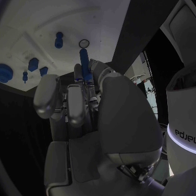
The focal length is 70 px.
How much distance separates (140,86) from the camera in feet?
4.699

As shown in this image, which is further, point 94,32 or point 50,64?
point 50,64

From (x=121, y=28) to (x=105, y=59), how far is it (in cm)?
10.1

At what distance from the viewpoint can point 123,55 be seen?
217 millimetres

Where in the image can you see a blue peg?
[84,62]

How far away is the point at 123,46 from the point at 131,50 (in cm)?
4.7

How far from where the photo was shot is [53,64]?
0.156m

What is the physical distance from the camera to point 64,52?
133mm

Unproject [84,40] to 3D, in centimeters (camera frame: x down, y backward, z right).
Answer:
(-8.9, -11.9, -2.8)

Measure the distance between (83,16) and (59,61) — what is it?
11.2 cm

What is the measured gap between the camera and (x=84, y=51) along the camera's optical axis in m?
0.126

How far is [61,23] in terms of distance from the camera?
7.2 centimetres

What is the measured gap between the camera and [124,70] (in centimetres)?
35.5

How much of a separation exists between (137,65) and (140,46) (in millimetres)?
1496

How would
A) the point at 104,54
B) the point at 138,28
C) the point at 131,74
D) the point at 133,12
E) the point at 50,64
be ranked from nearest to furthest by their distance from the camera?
1. the point at 133,12
2. the point at 138,28
3. the point at 50,64
4. the point at 104,54
5. the point at 131,74

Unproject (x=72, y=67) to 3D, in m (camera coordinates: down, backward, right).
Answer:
(-0.072, -0.200, -0.080)

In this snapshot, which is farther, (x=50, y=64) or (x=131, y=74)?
(x=131, y=74)

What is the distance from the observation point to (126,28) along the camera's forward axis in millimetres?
113
